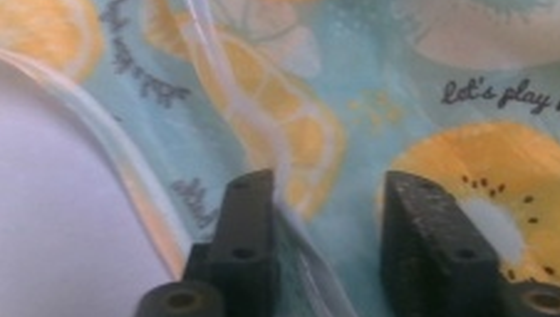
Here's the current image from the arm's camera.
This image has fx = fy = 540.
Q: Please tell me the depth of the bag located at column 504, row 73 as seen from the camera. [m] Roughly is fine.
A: 0.10 metres
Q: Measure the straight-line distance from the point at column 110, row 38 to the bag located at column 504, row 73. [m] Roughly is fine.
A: 0.08 metres
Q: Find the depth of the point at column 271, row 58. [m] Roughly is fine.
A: 0.11 metres
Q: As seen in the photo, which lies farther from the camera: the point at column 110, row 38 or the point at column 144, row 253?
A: The point at column 110, row 38
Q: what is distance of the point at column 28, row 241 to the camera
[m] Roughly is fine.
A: 0.12 metres
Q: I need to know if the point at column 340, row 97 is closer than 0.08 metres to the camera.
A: Nope
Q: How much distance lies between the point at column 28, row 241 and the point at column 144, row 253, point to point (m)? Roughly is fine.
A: 0.04 metres
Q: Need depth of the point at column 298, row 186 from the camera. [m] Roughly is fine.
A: 0.10 metres
